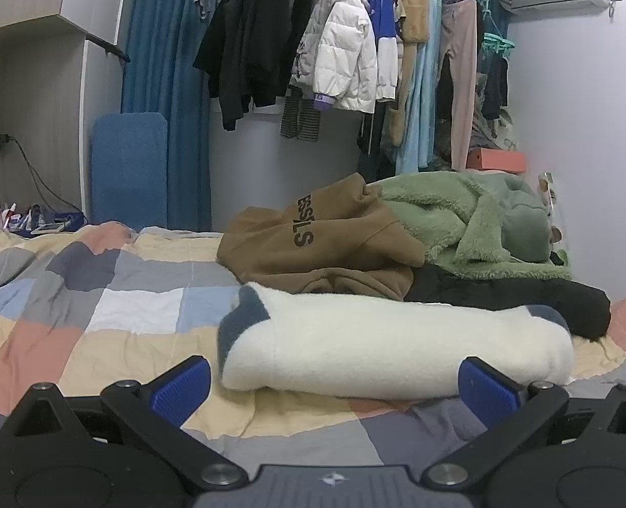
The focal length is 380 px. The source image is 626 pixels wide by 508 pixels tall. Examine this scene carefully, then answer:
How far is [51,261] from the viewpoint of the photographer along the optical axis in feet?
2.414

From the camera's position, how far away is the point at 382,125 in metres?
1.828

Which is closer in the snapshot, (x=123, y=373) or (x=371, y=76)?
(x=123, y=373)

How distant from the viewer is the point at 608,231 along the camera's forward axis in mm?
1478

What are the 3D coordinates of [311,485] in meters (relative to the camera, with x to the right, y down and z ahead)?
(-0.001, 0.037, 0.054)

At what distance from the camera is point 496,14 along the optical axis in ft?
6.459

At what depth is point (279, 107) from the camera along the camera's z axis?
2374 mm

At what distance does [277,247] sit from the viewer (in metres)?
0.761

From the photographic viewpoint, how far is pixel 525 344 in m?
0.454

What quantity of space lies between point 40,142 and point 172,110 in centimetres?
94.3

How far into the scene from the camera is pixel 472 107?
1625 millimetres

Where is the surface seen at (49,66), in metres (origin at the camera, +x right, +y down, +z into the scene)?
(-1.179, -0.839, 1.252)

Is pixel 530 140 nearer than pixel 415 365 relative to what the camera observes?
No

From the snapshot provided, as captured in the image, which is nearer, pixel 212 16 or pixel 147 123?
pixel 147 123

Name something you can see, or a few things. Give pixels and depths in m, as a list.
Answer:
- green fleece jacket [469,220]: 0.821 m
- patchwork duvet [78,318]: 0.621 m
- brown hoodie [315,241]: 0.740 m
- blue curtain [156,76]: 2.105 m
- black garment [515,292]: 0.672 m
- blue board [130,168]: 1.530 m

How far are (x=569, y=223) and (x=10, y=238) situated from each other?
2386mm

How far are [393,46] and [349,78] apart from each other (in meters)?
0.237

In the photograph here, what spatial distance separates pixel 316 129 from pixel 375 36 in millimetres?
695
